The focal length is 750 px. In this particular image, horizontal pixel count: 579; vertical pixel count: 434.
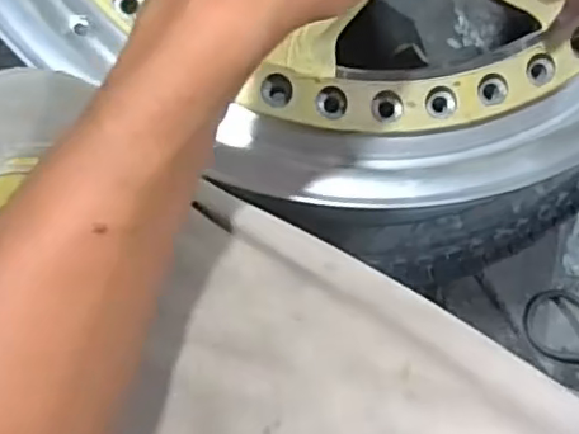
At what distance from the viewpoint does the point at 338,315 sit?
0.33 metres

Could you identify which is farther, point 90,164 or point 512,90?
point 512,90

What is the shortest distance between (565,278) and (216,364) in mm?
491

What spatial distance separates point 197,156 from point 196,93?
25mm

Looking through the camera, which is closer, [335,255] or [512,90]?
[335,255]

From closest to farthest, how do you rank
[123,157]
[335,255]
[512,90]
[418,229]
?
1. [123,157]
2. [335,255]
3. [512,90]
4. [418,229]

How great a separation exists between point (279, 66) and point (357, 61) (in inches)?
12.79

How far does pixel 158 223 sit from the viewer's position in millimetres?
269

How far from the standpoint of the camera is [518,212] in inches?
22.21

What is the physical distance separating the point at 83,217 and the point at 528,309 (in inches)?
21.19

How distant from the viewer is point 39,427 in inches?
9.85

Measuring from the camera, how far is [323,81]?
0.39 metres

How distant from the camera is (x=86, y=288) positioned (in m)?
0.25

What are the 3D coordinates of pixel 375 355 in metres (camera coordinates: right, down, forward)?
(0.039, 0.061, 0.326)

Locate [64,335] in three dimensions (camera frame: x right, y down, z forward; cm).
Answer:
(-6.7, 3.7, 25.0)

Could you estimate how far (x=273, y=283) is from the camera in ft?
1.07

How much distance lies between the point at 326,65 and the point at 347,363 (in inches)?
6.22

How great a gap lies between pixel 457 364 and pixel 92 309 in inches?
6.23

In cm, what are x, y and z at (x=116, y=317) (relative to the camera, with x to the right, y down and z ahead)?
(-5.5, 3.4, 26.6)

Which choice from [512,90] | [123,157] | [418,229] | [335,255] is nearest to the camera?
[123,157]

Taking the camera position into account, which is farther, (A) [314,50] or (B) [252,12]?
(A) [314,50]

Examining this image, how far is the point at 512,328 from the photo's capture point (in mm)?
688

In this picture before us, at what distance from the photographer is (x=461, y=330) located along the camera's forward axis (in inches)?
12.97
